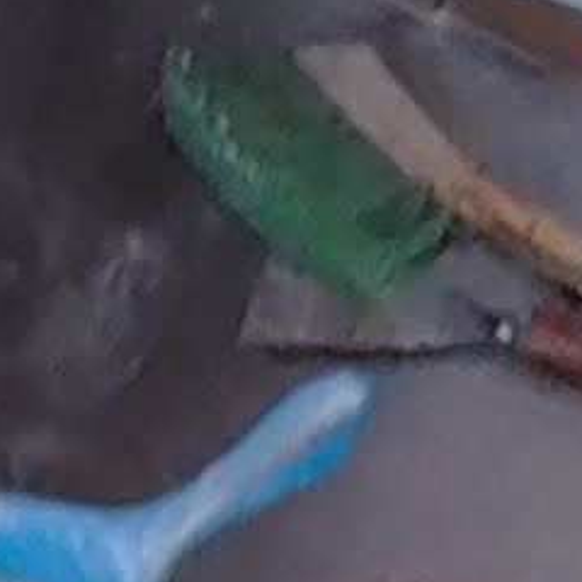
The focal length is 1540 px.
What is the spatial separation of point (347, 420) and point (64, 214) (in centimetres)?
25.1

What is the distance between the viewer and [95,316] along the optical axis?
739 mm

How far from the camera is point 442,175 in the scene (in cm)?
78.0

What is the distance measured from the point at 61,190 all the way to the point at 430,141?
7.48 inches

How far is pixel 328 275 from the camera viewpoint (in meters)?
0.749

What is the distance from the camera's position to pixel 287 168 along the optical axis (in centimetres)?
77.6

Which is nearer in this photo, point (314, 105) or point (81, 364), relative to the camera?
point (81, 364)

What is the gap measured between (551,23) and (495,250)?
0.552 ft

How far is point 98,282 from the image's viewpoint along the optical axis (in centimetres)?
75.1

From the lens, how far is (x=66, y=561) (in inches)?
23.32

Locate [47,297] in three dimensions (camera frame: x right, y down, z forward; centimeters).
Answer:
(-11.7, 0.3, 74.1)

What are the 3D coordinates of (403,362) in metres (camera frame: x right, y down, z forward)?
(0.053, 0.034, 0.731)

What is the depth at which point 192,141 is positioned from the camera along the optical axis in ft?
2.624

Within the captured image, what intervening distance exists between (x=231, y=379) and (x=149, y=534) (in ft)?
0.519

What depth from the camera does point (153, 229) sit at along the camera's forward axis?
0.777 m

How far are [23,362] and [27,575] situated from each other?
14.2 cm

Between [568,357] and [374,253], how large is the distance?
0.349ft

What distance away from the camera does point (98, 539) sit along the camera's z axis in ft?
1.904

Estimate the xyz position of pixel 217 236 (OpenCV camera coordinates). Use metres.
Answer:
(-0.037, -0.027, 0.776)
